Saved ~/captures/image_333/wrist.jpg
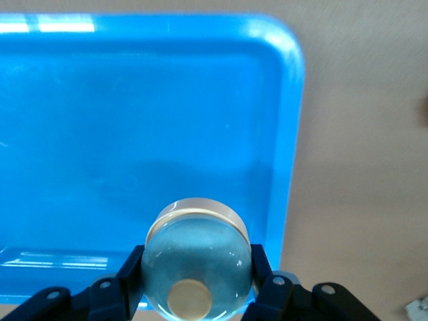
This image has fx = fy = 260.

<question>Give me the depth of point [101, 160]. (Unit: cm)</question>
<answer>Depth: 23.1 cm.</answer>
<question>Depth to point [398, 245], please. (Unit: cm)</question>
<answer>25.7 cm, roughly.</answer>
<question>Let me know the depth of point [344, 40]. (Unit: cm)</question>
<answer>Looks like 18.8 cm.</answer>
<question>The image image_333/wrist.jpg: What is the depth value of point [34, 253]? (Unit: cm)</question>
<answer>The camera is 27.7 cm from point [34, 253].</answer>
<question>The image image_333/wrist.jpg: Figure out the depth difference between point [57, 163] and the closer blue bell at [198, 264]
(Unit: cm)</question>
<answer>It's 11.8 cm deeper.</answer>
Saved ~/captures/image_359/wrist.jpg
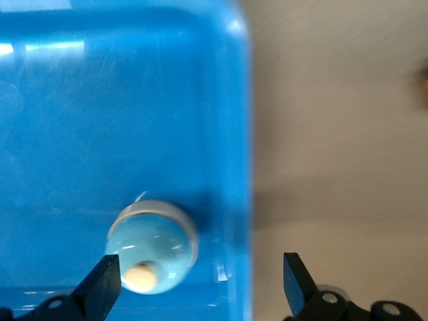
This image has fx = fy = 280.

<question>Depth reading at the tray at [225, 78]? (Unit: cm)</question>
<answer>It's 13.6 cm away.</answer>
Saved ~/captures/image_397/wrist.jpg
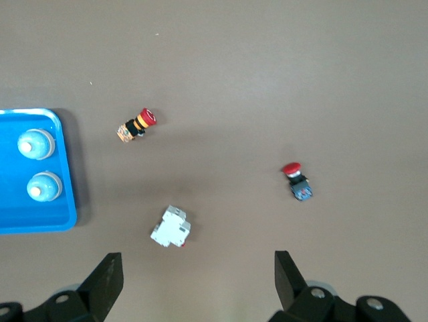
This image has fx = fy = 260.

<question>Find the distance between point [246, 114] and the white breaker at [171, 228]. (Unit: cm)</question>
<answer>Roughly 28.9 cm in a straight line.</answer>
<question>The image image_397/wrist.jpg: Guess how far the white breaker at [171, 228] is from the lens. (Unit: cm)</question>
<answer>55.6 cm, roughly.</answer>
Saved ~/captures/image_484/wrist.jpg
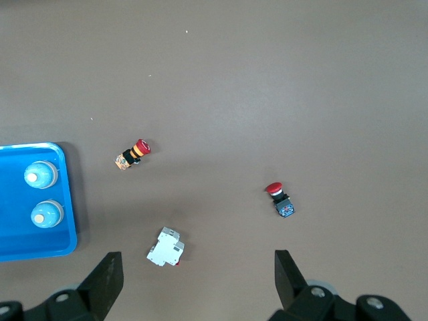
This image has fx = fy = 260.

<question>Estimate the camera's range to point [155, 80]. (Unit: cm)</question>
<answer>Point [155, 80] sits about 58.8 cm away.</answer>
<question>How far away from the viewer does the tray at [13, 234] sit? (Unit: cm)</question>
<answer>It's roughly 61.5 cm from the lens.</answer>
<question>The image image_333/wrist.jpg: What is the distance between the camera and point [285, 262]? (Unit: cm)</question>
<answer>Roughly 27.2 cm from the viewpoint.</answer>
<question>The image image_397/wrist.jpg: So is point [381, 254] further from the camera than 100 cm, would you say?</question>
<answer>no</answer>
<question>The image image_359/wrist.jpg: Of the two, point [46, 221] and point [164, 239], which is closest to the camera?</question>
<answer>That's point [164, 239].</answer>
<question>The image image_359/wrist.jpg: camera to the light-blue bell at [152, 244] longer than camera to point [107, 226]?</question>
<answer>no</answer>
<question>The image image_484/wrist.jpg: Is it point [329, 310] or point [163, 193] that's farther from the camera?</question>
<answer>That's point [163, 193].</answer>
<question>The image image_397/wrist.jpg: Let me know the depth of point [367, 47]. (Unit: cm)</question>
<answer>It's roughly 51.0 cm from the lens.</answer>
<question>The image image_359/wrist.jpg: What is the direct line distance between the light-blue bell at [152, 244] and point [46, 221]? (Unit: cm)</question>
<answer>~9.6 cm</answer>
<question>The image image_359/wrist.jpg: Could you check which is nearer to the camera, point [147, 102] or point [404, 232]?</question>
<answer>Closer: point [147, 102]</answer>
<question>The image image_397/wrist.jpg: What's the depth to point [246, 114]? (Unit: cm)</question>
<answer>53.9 cm or so.</answer>
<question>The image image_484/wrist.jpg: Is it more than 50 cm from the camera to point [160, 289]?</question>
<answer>yes</answer>
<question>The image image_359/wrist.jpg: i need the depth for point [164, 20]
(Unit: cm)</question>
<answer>14.8 cm or so.</answer>
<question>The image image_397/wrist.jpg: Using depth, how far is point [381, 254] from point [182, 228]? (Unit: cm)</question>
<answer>About 47.1 cm apart.</answer>
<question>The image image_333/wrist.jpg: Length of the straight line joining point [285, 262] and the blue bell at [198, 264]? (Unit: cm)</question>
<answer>Straight line: 18.6 cm.</answer>
